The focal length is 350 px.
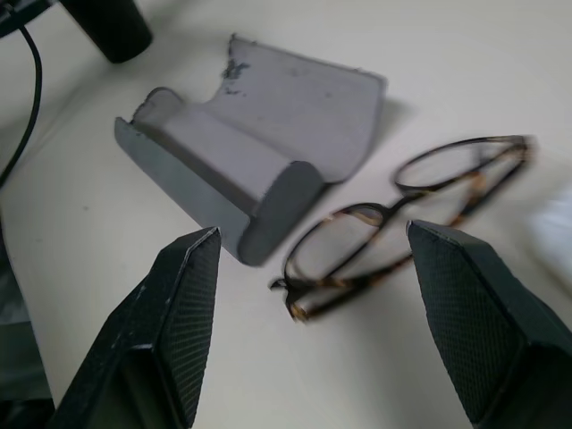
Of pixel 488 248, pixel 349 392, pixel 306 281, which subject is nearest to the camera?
pixel 488 248

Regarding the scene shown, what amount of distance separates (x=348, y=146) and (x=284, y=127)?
0.046m

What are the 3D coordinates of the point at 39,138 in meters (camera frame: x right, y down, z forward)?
(-0.242, -0.076, 0.348)

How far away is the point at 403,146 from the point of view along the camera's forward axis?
196 millimetres

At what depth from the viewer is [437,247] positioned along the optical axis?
0.085 meters

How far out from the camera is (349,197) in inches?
7.46

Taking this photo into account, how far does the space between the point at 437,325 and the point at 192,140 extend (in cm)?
20.5

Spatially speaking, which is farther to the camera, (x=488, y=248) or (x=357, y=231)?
(x=357, y=231)

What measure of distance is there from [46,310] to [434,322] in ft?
0.742

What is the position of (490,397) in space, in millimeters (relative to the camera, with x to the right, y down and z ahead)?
(38, 33, 64)

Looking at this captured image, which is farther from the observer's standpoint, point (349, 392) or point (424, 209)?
point (424, 209)

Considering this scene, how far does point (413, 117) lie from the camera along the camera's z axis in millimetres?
205

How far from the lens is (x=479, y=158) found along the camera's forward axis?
0.175m

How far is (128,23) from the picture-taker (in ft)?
1.220

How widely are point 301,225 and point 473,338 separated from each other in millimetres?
125

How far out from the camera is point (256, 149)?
21.4cm

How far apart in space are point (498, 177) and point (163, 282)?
163mm

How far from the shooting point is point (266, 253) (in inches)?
7.22

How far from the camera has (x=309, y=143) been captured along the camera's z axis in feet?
0.710

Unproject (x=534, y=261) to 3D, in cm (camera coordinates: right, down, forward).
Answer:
(10.0, 1.9, 13.9)

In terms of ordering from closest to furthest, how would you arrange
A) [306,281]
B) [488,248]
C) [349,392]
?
1. [488,248]
2. [349,392]
3. [306,281]

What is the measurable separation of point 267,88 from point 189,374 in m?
0.224
